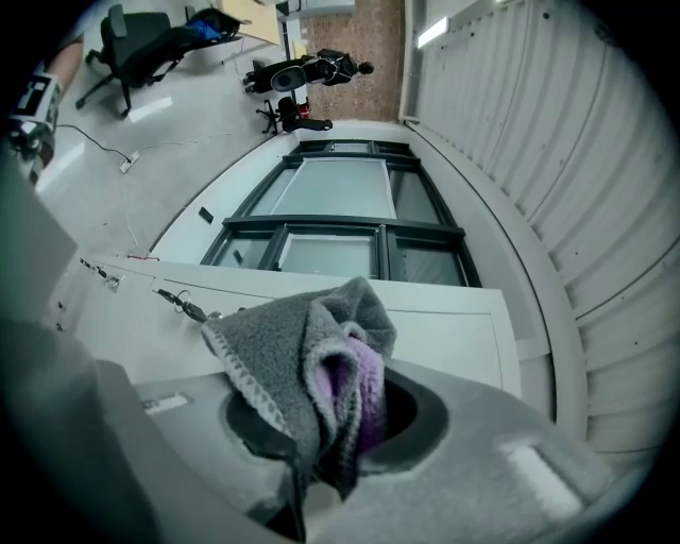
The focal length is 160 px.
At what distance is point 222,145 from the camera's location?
140.3 centimetres

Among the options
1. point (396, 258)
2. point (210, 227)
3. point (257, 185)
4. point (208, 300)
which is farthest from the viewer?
point (257, 185)

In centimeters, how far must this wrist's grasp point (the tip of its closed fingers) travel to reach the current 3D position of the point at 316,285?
6.4

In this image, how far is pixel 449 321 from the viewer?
12.9 cm

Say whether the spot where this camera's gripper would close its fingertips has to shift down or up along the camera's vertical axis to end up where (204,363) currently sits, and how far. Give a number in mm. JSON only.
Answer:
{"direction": "down", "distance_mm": 33}

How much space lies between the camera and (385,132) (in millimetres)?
2496

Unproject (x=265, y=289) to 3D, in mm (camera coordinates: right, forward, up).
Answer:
(-77, 153, -18)

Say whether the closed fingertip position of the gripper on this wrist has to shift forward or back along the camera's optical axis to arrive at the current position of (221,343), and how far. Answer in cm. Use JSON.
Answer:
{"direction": "back", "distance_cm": 5.0}

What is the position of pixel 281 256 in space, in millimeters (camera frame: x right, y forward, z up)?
(-469, 1200, 122)

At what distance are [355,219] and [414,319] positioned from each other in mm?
1199

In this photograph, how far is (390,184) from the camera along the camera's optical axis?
6.404 ft

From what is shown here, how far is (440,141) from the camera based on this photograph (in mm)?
1824

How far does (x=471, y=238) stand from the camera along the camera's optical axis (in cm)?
108.7

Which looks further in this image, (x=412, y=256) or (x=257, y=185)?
(x=257, y=185)

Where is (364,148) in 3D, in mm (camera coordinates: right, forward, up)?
(446, 2578, 2350)

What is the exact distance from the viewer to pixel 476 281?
970mm

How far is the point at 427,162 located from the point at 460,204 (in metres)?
1.191

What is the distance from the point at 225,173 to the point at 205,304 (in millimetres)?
2007

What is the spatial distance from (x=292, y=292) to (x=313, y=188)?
1.938m

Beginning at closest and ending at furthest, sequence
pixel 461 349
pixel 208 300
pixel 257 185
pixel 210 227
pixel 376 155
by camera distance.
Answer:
1. pixel 461 349
2. pixel 208 300
3. pixel 210 227
4. pixel 257 185
5. pixel 376 155

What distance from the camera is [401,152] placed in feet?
8.601

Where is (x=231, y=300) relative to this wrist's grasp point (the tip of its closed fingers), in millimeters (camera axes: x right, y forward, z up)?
(-107, 40, 24)

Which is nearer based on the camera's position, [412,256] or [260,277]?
[260,277]

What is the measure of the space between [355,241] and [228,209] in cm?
133.5

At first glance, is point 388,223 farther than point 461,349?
Yes

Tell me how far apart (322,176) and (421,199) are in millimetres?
1299

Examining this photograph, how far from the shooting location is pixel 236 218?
134.3cm
